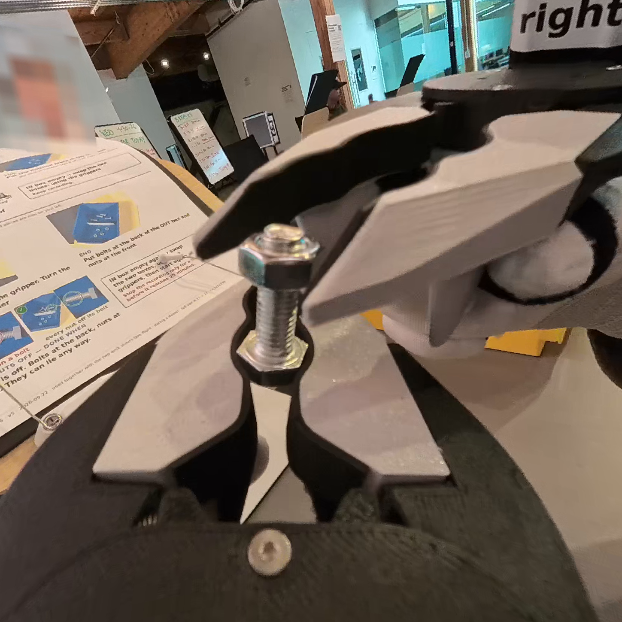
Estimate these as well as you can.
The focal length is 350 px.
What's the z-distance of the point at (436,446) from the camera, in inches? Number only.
2.8
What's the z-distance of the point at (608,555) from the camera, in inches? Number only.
9.5
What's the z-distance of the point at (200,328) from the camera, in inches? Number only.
3.8
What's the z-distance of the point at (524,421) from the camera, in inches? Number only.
13.2
